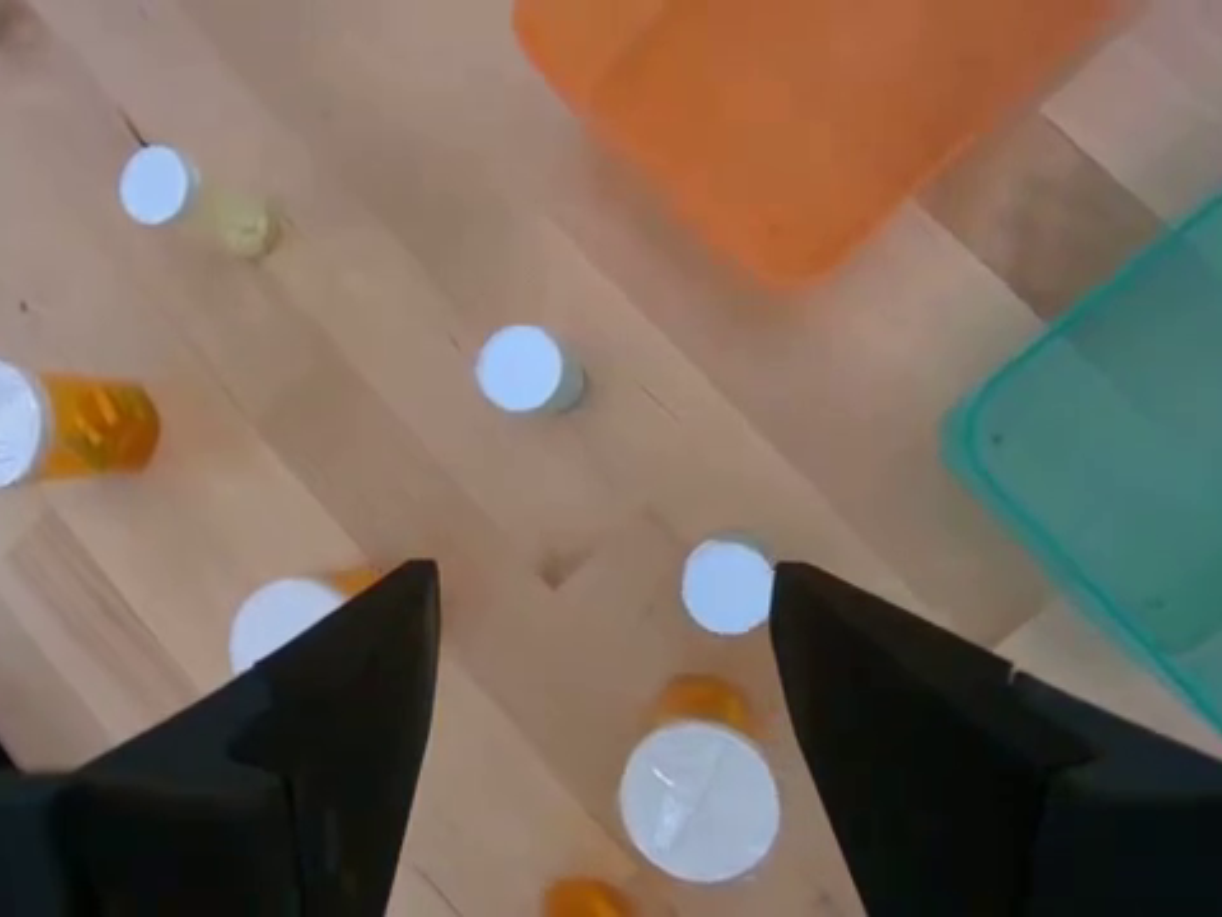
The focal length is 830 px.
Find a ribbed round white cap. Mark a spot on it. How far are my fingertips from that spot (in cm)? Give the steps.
Where the fingertips would meet: at (624, 599), depth ~ 10.9 cm
Ribbed round white cap: at (701, 806), depth ~ 23.7 cm
Ahead = object depth - fingertip depth = 23.7 - 10.9 = 12.8 cm
Right of the fingertips ~ 3.4 cm
Down from the fingertips ~ 8.1 cm
Total distance = sqrt(ahead**2 + right**2 + down**2) = sqrt(12.8**2 + 3.4**2 + 8.1**2) = 15.5 cm
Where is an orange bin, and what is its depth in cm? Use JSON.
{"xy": [790, 105], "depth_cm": 29.4}
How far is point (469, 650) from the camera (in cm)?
31.9
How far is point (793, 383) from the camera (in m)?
0.29
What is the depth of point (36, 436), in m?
0.28
